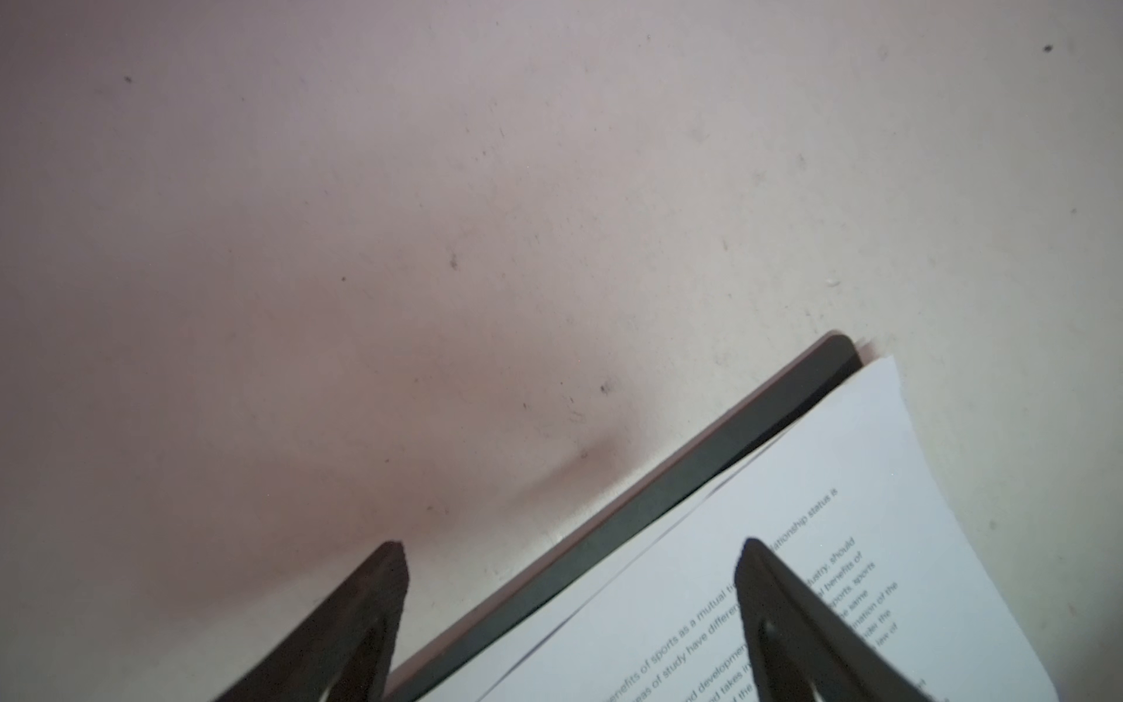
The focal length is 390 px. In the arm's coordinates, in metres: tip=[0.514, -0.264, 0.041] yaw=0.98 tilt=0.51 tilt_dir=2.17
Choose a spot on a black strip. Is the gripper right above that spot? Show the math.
Black strip: at (828, 361)
Where the gripper would land: (544, 529)
Error right in the picture ≈ 0.101 m
Error up in the picture ≈ 0.046 m
Picture right, in the arm's axes = (cos(yaw), sin(yaw)) = (cos(0.98), sin(0.98)) = (0.557, 0.830)
Picture up, in the arm's axes = (-sin(yaw), cos(yaw)) = (-0.830, 0.557)
Move = error right × picture right + error up × picture up = 0.101 × (0.557, 0.830) + 0.046 × (-0.830, 0.557) = (0.018, 0.109) m
Target = tip + move = (0.514, -0.264) + (0.018, 0.109) = (0.532, -0.155) m
Length of the move = √(0.018² + 0.109²) = 0.110 m
Lined up (within 0.02 m)? 0.110 ≥ 0.02, so no
